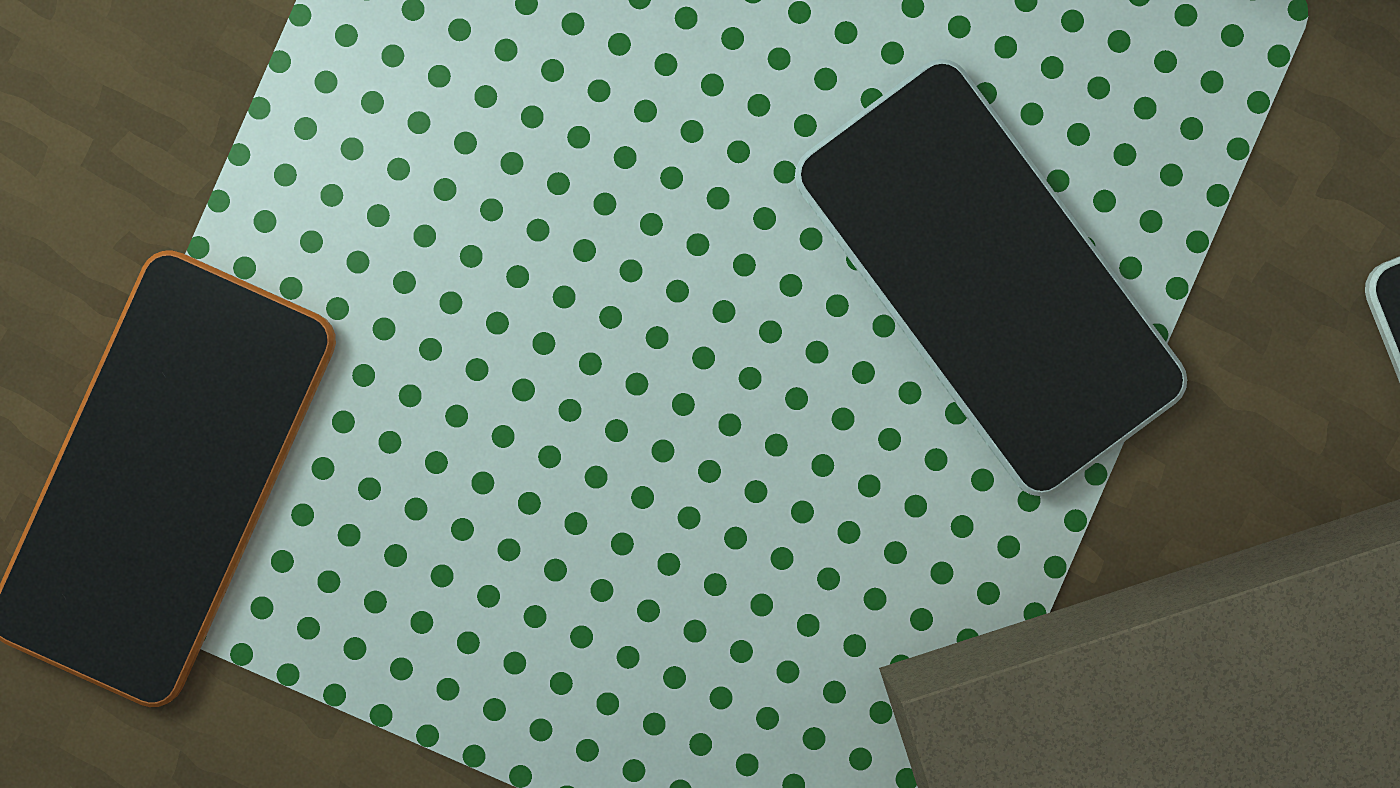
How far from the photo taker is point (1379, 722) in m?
0.702

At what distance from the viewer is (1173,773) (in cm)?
70.2

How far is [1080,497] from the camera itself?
0.792m

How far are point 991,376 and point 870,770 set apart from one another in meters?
0.152

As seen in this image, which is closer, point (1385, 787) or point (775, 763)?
point (1385, 787)

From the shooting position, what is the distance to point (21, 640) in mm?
784

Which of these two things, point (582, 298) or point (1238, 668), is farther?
point (582, 298)

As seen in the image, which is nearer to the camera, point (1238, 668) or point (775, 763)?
point (1238, 668)

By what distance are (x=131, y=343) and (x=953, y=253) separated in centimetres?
30.3

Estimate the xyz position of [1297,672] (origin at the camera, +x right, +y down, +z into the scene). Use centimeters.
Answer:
(19.6, 9.1, 70.2)

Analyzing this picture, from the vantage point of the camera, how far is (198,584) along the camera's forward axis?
2.573 ft

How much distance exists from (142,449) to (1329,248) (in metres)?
0.443

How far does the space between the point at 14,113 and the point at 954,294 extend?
13.92 inches

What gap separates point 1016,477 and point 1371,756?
0.160 m

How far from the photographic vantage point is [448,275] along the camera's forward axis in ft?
2.600

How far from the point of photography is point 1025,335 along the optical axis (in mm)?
784

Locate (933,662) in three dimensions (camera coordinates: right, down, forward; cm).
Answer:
(8.3, 9.6, 76.3)

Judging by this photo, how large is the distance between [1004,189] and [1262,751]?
22.1 cm

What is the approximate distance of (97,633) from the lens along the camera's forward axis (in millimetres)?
784

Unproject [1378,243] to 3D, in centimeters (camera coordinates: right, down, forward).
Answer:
(25.1, -5.6, 79.4)

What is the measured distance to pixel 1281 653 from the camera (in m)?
0.702
